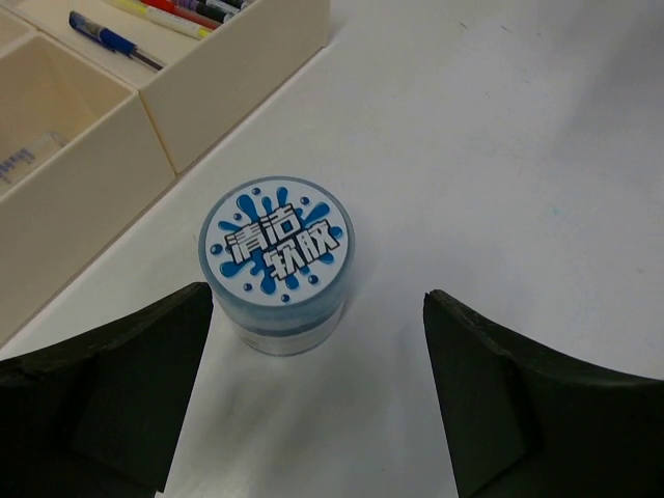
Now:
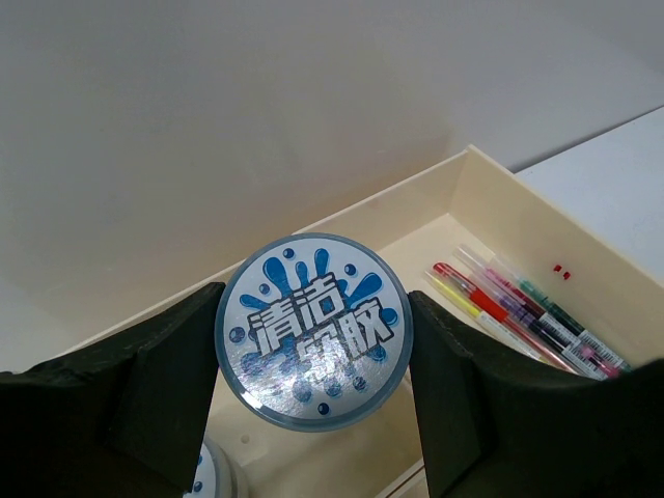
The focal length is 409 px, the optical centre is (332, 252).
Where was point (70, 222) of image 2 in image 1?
out of view
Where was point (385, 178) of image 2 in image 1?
out of view
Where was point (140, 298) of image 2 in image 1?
out of view
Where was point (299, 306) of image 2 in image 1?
moved
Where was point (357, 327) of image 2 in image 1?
moved
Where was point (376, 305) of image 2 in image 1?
moved
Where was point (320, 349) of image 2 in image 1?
moved
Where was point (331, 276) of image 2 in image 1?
moved
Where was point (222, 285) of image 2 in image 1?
on the gripper
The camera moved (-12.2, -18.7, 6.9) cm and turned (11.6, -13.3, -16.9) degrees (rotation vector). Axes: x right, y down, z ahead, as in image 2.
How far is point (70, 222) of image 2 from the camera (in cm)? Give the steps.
Match in image 1: out of view, so can't triangulate
Depth ≈ 19.9 cm
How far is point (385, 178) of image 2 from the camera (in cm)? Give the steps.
Match in image 1: out of view, so can't triangulate
Depth ≈ 30.9 cm
